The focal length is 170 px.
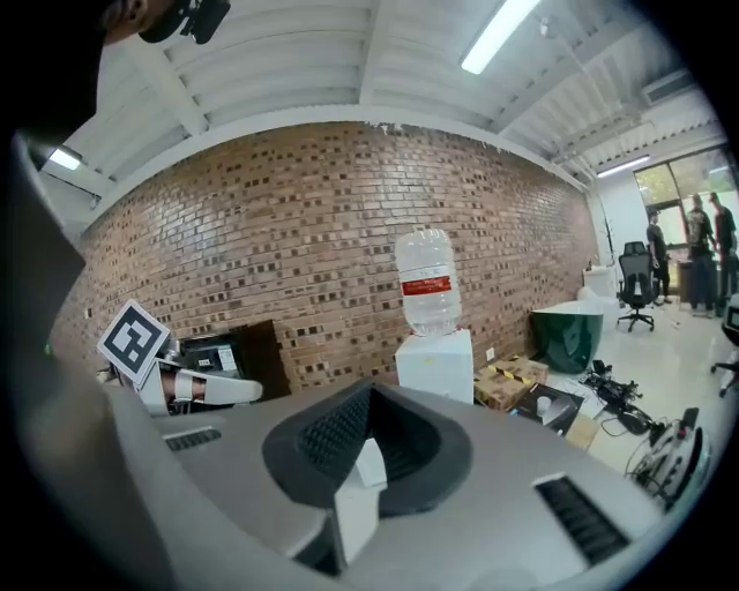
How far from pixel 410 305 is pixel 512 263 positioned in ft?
4.299

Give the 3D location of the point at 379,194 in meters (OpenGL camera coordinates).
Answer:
(0.055, 0.664, -1.063)

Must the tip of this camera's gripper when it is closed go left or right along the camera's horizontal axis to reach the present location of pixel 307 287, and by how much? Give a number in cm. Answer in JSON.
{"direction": "left", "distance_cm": 36.5}

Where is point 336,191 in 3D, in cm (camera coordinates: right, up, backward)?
(-22.1, 66.1, -100.6)

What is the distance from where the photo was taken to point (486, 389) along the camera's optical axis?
0.947m

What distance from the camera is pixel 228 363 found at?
532 millimetres

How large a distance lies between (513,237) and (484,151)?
0.920 meters

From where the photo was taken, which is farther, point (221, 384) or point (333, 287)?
point (333, 287)

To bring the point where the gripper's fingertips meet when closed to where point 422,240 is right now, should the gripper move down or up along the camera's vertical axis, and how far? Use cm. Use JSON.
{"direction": "up", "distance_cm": 25.3}

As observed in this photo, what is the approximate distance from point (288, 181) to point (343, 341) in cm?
107.8

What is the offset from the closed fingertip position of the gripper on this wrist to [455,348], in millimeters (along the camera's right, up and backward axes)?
(313, -143, -473)

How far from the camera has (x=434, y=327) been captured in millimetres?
666

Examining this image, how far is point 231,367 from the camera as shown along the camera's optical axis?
534mm

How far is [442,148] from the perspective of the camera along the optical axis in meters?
1.165

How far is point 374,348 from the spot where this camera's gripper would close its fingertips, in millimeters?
1004

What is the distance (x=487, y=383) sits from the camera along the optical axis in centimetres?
100.4

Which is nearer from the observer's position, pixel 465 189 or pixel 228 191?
pixel 228 191

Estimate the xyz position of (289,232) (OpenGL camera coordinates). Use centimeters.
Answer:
(-49.2, 37.0, -95.7)

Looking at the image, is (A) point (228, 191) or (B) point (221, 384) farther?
(A) point (228, 191)

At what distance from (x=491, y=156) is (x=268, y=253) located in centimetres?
220.5

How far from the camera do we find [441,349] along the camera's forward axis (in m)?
0.598

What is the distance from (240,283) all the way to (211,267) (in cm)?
24.2

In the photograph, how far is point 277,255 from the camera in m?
0.946

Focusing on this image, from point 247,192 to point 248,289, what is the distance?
636 millimetres

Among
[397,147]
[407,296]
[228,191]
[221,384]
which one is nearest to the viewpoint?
[221,384]

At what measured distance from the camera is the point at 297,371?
97.3 centimetres

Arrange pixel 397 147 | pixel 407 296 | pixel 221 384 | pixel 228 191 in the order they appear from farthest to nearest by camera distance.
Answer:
1. pixel 397 147
2. pixel 228 191
3. pixel 407 296
4. pixel 221 384
